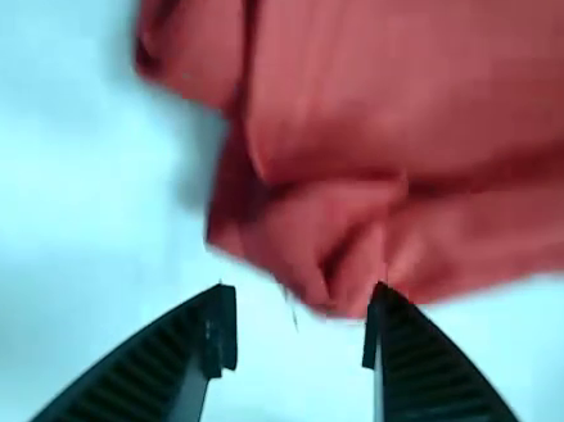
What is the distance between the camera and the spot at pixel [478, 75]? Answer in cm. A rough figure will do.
15 centimetres
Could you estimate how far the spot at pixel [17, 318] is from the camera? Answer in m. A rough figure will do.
0.17 metres
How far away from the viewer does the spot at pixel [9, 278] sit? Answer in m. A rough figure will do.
0.17 metres
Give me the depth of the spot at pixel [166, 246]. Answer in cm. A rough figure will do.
17 centimetres
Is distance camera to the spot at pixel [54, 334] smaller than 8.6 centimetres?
no
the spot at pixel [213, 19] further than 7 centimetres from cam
yes
